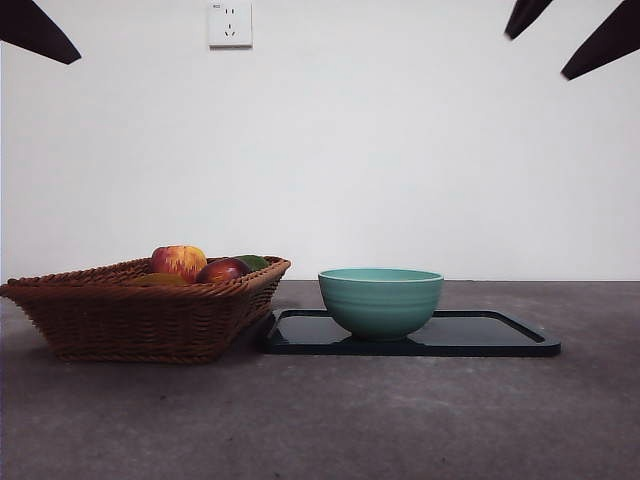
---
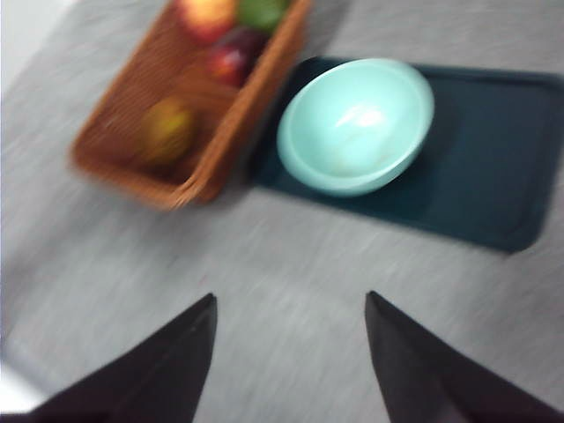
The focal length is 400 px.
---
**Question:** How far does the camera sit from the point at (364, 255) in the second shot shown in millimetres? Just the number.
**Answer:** 338

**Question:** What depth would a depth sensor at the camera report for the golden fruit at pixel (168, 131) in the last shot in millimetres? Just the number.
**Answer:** 425

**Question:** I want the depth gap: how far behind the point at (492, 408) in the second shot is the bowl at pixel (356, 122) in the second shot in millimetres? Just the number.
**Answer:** 315

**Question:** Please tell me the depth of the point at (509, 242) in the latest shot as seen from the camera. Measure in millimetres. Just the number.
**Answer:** 298

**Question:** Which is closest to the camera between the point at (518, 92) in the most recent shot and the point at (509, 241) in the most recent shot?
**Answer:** point at (509, 241) in the most recent shot

